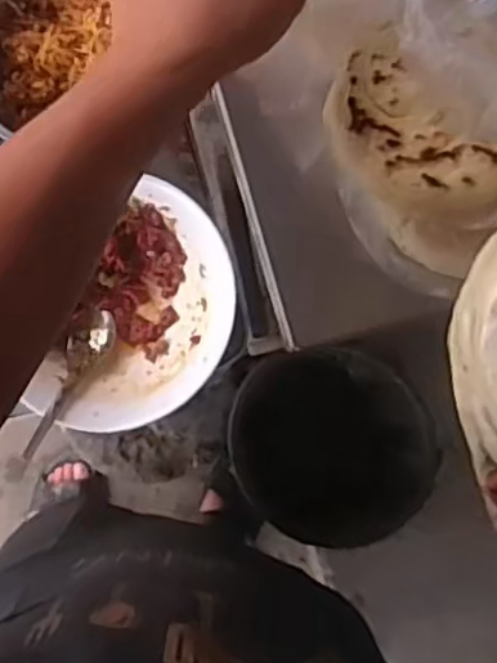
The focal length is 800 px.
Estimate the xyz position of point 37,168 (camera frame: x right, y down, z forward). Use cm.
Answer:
(-9.5, -7.3, 34.6)

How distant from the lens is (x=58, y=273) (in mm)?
372

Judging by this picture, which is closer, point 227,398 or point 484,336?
point 484,336

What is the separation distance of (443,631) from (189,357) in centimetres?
83.4

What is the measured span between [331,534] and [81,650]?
75.9cm

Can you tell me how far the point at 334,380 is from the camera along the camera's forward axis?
1049mm

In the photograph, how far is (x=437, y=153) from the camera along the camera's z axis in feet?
1.474

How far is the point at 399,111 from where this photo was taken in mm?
455

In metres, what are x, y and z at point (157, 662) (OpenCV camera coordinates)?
(-0.040, 0.131, 0.348)

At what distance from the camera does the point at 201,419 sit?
45.11 inches

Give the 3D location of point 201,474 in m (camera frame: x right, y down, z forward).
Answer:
(-0.089, 0.237, 1.437)

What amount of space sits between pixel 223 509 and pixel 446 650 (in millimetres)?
379

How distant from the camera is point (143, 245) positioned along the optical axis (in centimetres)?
72.2

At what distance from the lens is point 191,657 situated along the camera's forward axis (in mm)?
367

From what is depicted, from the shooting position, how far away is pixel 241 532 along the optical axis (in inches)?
56.95

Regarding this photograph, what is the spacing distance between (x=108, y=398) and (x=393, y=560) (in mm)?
788

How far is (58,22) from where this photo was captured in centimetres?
71.9

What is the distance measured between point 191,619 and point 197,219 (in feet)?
1.220

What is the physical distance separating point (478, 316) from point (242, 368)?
0.811m
